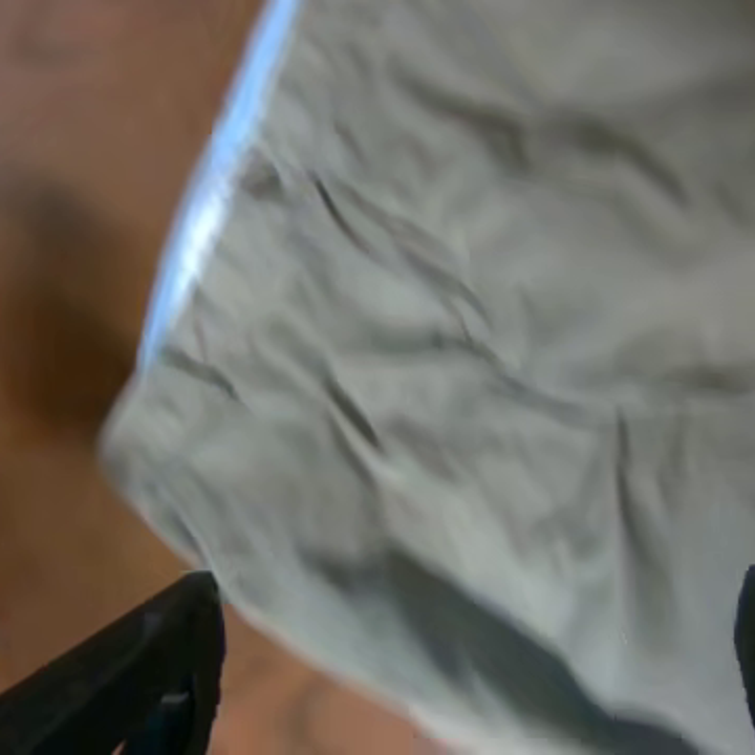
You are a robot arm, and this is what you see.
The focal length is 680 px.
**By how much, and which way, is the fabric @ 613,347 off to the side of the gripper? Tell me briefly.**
My estimate is 2.3 inches right.

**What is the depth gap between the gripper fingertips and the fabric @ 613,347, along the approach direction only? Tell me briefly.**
About 7.9 inches.

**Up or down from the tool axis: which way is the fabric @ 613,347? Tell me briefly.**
It's down.

